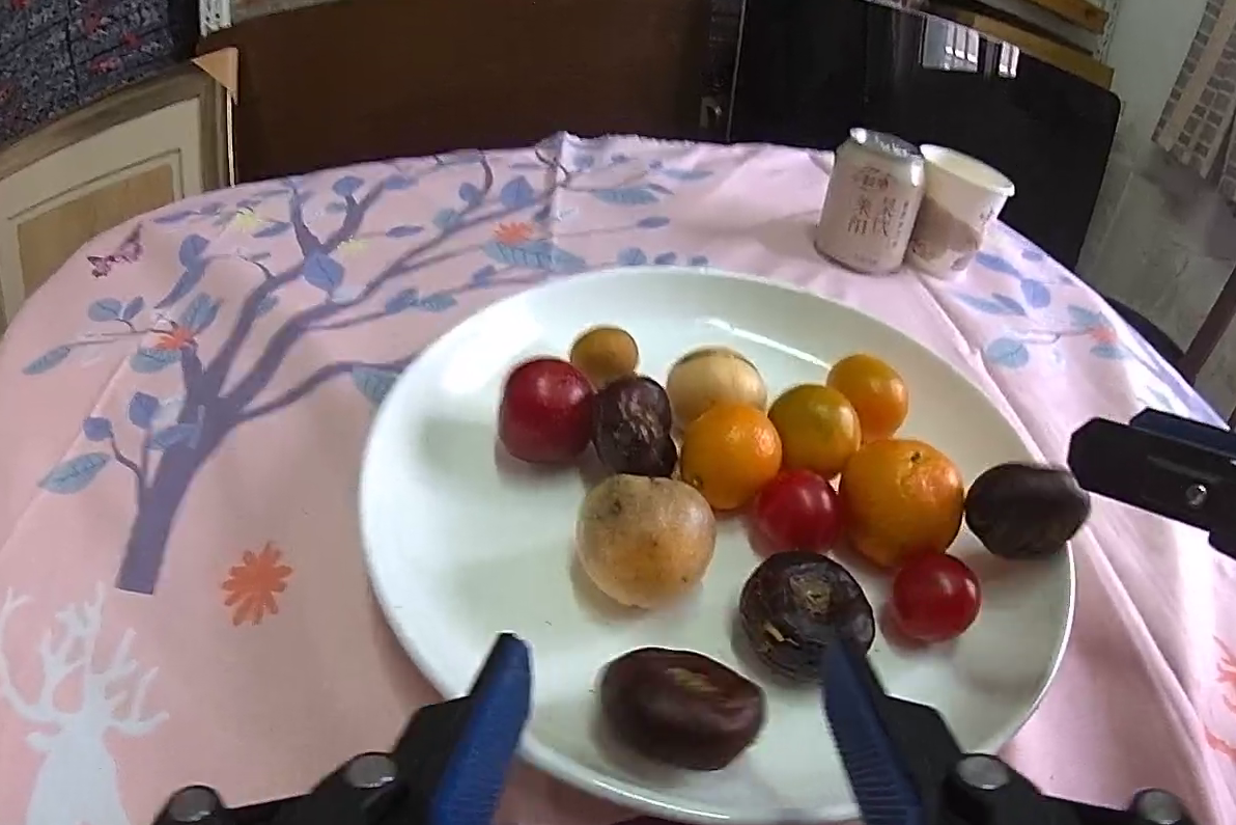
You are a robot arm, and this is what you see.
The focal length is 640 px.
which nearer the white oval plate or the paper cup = white oval plate
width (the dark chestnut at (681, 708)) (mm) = 42
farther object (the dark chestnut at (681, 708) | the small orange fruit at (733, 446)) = small orange fruit
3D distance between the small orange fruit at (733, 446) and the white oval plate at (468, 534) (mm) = 95
